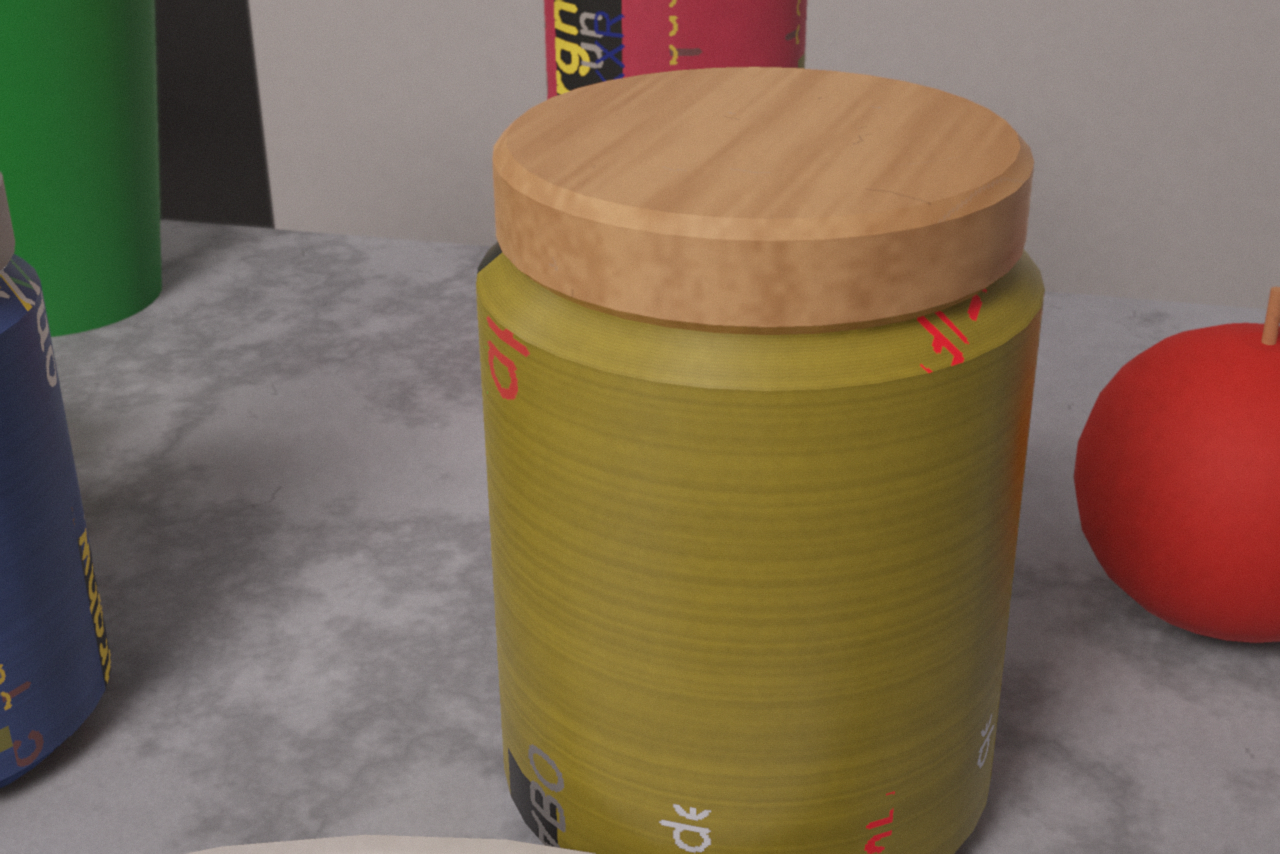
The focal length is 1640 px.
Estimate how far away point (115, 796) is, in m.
0.271
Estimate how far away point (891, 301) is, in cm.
19.9
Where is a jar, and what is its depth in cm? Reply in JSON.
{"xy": [755, 458], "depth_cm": 20.2}
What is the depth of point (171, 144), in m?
3.284
